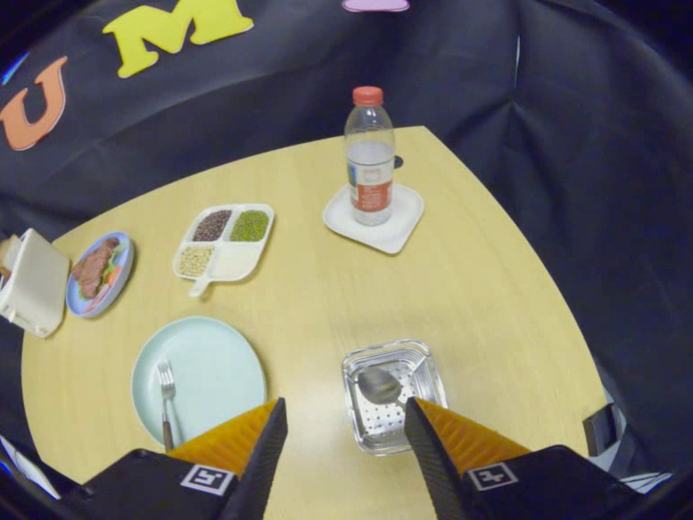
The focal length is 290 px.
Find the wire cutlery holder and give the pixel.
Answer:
[395, 394]

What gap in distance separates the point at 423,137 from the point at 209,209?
52.6cm

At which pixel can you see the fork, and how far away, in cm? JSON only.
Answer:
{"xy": [166, 399], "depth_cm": 28.1}

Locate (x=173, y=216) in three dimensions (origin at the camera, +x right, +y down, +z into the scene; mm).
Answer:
(-365, -113, 523)

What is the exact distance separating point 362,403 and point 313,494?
0.473ft

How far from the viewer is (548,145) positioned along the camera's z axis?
630 millimetres

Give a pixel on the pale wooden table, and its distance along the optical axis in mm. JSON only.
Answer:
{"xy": [487, 293], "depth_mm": 361}

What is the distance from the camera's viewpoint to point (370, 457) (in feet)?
0.78

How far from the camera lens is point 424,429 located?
100 mm

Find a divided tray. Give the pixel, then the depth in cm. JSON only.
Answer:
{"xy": [224, 243], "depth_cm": 42.9}

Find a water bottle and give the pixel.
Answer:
[370,158]

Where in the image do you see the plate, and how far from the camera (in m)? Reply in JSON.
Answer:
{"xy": [210, 367], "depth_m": 0.313}

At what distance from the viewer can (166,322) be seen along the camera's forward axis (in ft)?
1.21

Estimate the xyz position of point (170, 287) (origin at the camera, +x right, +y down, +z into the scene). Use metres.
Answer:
(-0.290, 0.046, 0.408)

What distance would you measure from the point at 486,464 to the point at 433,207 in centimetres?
46.0

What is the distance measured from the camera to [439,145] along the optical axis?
61.2cm

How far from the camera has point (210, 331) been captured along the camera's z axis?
1.098 feet

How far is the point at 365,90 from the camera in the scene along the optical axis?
27.7cm

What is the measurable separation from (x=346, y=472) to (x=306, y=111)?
843mm

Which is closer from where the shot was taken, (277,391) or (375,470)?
(375,470)

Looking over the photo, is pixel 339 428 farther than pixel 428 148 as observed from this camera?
No

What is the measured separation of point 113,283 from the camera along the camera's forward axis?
0.39m

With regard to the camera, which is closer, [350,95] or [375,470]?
[375,470]
